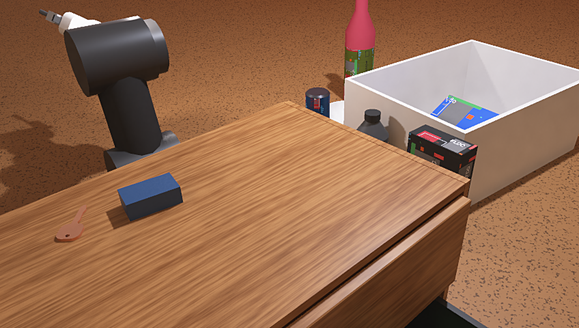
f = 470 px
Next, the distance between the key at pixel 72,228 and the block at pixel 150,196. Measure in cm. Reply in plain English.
Somewhere around 7.5 centimetres.
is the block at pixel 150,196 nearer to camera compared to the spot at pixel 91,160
Yes
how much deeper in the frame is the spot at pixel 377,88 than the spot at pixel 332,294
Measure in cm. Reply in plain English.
I'd say 64.9 centimetres.
